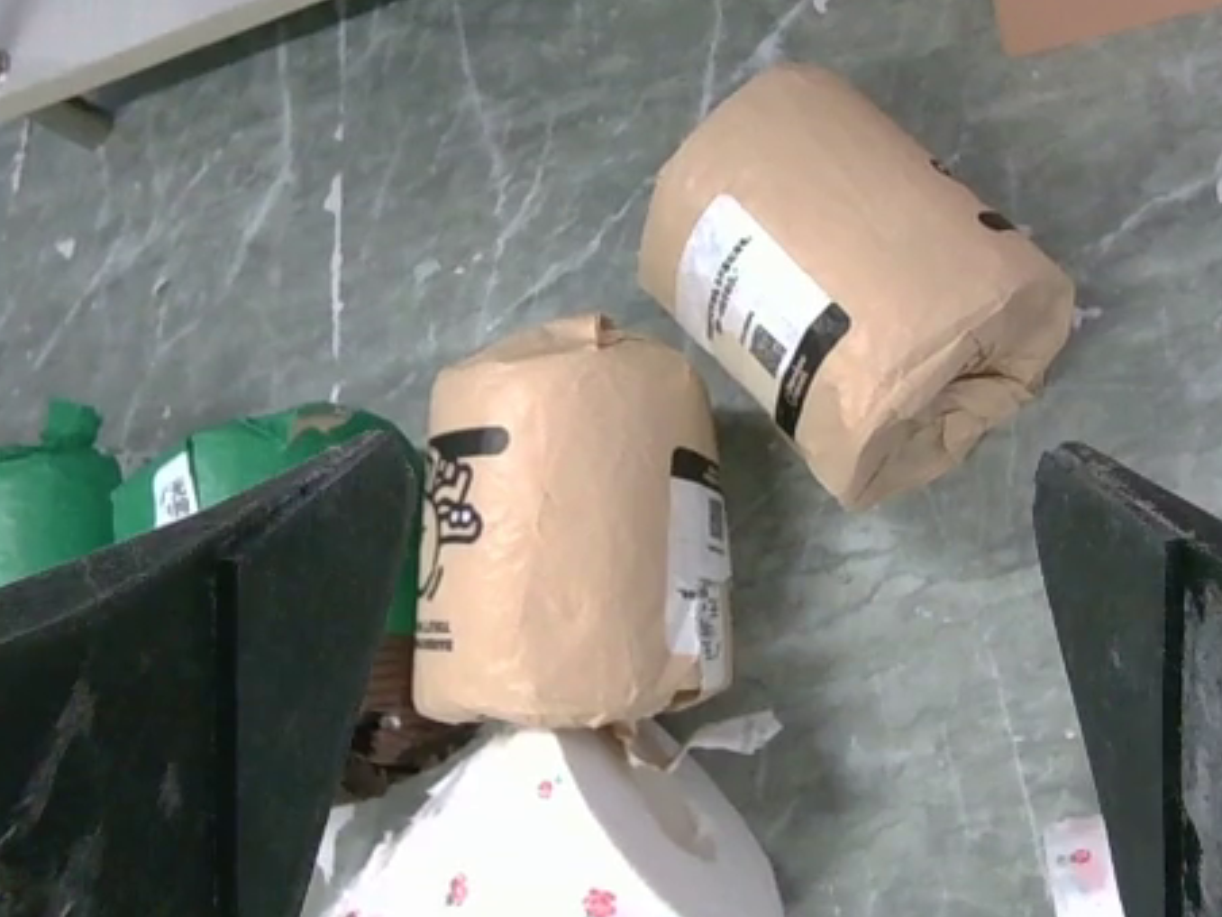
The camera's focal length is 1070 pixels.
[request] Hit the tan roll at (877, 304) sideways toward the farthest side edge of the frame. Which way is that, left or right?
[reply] left
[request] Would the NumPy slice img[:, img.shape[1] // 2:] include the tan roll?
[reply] yes
